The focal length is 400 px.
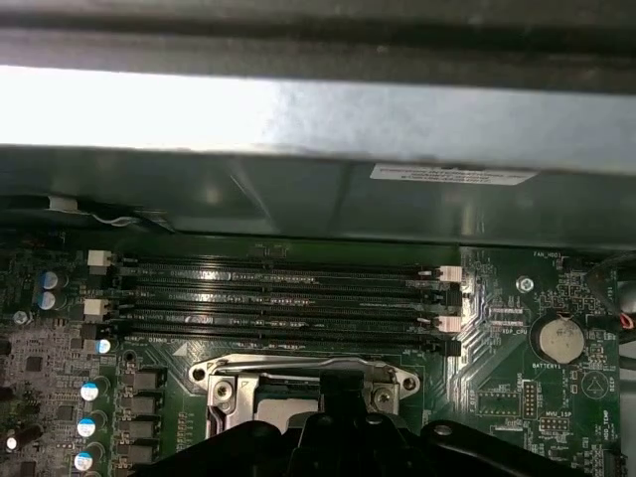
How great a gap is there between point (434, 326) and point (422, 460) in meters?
0.083

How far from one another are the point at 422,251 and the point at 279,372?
0.084m

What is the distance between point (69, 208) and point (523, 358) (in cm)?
19.7

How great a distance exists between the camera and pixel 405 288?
17.7cm

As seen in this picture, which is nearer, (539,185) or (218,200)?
(539,185)

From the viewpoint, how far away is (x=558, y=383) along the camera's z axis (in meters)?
0.176

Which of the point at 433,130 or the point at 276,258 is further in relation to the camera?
the point at 276,258

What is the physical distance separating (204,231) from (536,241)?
0.149 m

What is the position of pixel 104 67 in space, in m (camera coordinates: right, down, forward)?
(-0.018, -0.015, 0.033)

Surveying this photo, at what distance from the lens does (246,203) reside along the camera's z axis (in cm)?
13.6

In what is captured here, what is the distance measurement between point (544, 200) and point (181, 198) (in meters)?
0.109

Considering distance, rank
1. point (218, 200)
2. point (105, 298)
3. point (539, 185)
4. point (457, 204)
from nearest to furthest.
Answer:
point (539, 185) < point (457, 204) < point (218, 200) < point (105, 298)

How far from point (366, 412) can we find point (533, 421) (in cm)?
10.2

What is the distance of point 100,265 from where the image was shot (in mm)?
162

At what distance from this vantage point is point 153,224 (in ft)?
0.584

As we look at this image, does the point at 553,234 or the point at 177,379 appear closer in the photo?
the point at 553,234

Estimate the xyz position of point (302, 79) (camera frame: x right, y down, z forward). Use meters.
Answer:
(-0.001, -0.014, 0.033)

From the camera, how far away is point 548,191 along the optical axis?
0.280 ft

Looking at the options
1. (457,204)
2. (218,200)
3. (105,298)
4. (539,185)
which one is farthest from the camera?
(105,298)

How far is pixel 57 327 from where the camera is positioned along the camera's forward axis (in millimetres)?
177

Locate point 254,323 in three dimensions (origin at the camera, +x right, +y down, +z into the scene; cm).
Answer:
(-2.7, 3.6, 17.7)

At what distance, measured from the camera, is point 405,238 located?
176 mm

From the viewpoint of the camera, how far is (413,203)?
10.4 cm
